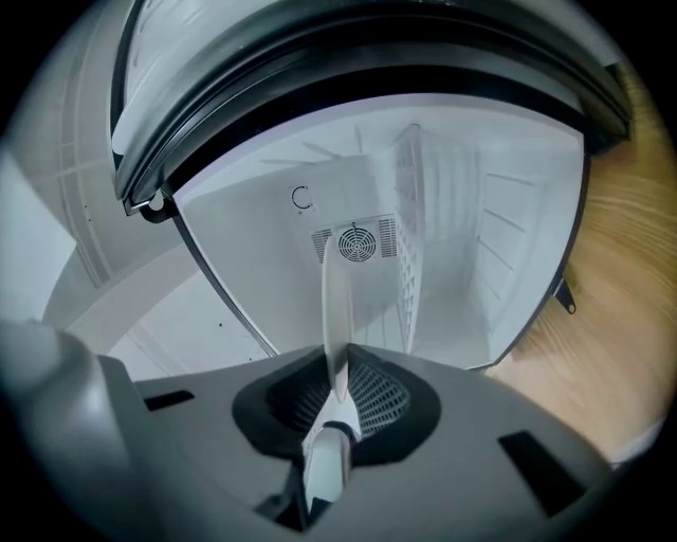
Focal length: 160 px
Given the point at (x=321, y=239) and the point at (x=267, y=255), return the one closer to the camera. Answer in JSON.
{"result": "point at (x=267, y=255)"}
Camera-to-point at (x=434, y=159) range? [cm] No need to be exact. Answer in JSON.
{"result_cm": 22}
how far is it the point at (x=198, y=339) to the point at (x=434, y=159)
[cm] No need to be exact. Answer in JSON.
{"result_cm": 293}
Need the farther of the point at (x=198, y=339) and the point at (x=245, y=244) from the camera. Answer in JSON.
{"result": "point at (x=198, y=339)"}
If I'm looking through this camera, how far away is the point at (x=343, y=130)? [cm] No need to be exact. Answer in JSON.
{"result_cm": 9}
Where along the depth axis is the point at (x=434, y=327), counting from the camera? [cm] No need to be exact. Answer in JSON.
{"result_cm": 31}
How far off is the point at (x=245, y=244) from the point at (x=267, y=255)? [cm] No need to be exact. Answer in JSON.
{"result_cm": 5}
